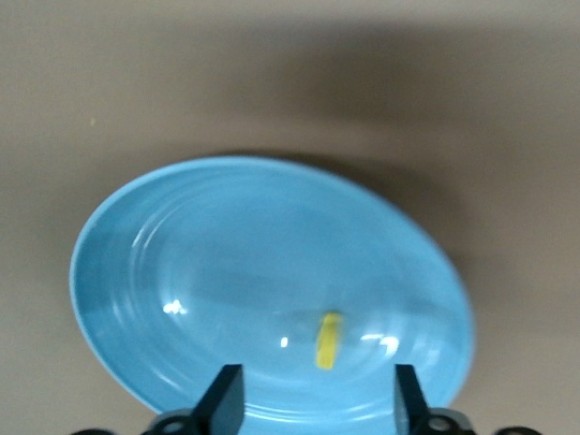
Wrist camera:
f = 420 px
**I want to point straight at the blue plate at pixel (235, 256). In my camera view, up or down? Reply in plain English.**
Go up to aim at the blue plate.

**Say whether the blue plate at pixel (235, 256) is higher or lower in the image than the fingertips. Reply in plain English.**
In the image, the blue plate at pixel (235, 256) appears higher than the fingertips.

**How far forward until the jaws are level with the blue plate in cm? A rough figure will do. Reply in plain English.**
It's 5 cm.

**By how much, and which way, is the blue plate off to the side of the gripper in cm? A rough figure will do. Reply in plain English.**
For the blue plate: 4 cm to the left.

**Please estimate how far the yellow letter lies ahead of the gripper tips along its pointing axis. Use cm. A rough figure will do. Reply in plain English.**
Roughly 6 cm.

